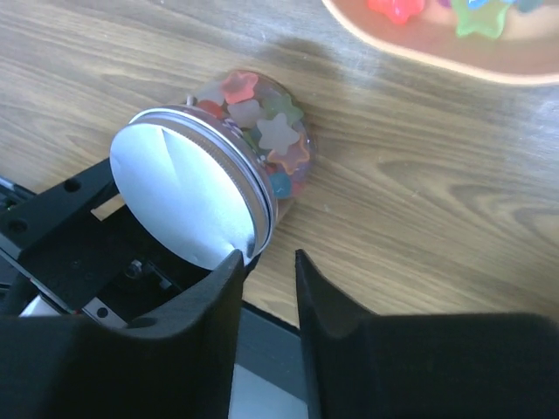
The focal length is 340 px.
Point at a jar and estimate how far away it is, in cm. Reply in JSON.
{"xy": [210, 168], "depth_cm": 13.1}
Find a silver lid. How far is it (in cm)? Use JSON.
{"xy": [193, 182], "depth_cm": 14.0}
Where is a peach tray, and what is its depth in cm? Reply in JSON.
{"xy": [522, 57], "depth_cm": 10.0}
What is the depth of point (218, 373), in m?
0.088
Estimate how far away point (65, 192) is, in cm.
18.3
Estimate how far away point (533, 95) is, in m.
0.129
